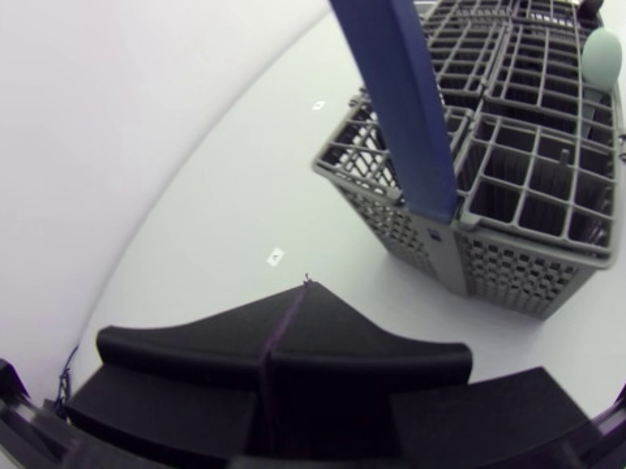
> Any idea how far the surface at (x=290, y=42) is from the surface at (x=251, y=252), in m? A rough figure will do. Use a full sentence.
distance from the surface at (x=290, y=42) to the surface at (x=251, y=252) is roughly 0.56 m
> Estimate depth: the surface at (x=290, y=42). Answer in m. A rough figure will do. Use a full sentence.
The surface at (x=290, y=42) lies at roughly 0.61 m from the camera.
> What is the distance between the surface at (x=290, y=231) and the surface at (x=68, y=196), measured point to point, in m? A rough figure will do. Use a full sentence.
The surface at (x=68, y=196) lies at a distance from the surface at (x=290, y=231) of about 0.46 m.
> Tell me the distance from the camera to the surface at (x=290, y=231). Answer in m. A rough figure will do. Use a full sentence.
The estimated depth of the surface at (x=290, y=231) from the camera is 0.31 m.
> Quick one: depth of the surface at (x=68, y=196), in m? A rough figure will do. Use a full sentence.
The surface at (x=68, y=196) is at a depth of 0.42 m.
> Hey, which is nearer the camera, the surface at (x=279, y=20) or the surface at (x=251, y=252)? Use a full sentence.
The surface at (x=279, y=20) and the surface at (x=251, y=252) differ in depth, and the closer of them is the surface at (x=251, y=252).
